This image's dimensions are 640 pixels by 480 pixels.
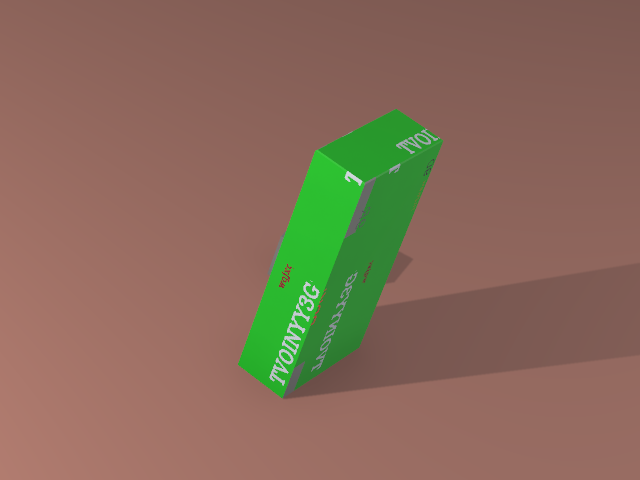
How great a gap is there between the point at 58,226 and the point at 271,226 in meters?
0.16

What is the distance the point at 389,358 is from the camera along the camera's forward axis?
1.37 meters

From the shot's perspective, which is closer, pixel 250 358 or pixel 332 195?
pixel 332 195

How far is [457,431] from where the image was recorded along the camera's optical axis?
132.8 cm

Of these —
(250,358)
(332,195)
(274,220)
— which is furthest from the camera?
(274,220)

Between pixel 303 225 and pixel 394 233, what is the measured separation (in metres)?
0.08

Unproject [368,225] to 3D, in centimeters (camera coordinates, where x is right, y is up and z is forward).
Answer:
(3.0, 0.9, 124.3)

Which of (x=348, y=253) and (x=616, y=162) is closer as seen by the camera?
(x=348, y=253)

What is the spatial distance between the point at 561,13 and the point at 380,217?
65.8 cm

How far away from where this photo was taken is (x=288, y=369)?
128.8cm

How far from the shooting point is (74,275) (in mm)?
1338

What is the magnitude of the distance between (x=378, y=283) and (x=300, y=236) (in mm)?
99

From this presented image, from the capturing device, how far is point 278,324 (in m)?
1.28

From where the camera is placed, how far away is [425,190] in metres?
1.55

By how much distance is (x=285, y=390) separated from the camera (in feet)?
4.25

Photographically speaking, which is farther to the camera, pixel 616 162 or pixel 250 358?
pixel 616 162

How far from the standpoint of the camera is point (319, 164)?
1213 millimetres

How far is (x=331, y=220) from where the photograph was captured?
4.012ft

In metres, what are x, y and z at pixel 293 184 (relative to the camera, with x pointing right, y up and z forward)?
(-0.020, 0.042, 1.500)

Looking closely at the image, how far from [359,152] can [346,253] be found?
0.07 metres

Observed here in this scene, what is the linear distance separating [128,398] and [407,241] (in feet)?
1.02

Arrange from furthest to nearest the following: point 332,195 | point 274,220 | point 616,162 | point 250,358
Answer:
point 616,162, point 274,220, point 250,358, point 332,195

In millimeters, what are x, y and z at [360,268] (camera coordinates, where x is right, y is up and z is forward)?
(26, -18, 1277)
